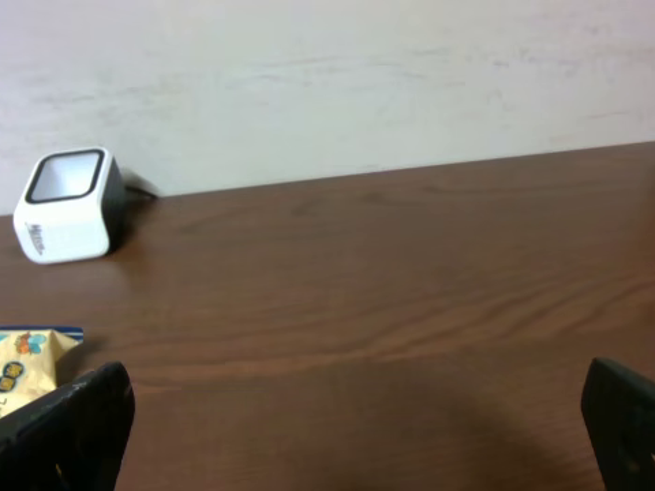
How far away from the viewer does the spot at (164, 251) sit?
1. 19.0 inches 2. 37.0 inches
1. 19.0 inches

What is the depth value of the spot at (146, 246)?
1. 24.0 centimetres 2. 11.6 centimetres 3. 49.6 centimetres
3. 49.6 centimetres

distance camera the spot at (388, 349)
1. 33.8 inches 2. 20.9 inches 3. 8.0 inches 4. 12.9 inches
4. 12.9 inches

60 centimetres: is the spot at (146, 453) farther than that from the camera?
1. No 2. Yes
1. No

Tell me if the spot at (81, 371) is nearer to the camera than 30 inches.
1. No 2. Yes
2. Yes

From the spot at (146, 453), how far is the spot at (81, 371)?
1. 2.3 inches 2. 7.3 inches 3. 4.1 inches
3. 4.1 inches

